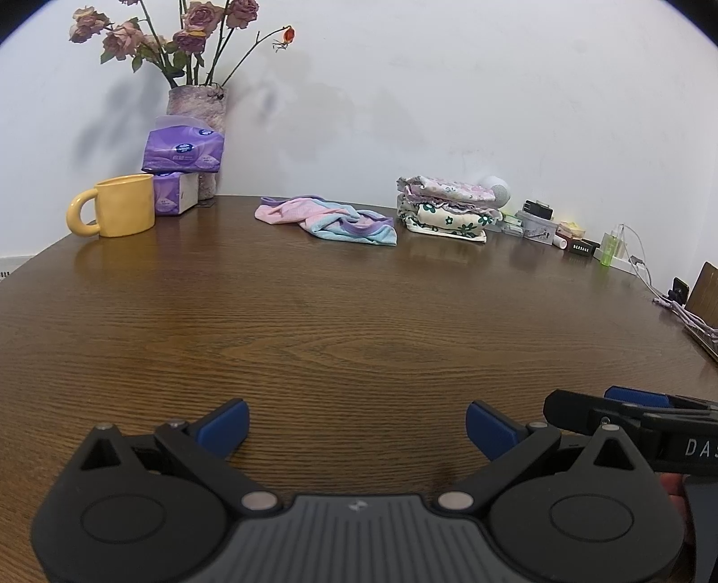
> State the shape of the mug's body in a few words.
Roughly cylindrical
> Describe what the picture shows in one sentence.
A dark gripper with blue pads faces a brown wooden table holding a mug, purple packs, a vase of flowers, a crumpled cloth, a stack of folded fabric and some small items near a white wall.
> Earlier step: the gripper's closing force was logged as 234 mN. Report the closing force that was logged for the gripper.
234 mN
> distance camera the wall near (404, 90)
24.3 inches.
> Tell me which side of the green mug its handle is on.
The mug is yellow, not green, and its handle is on the left.
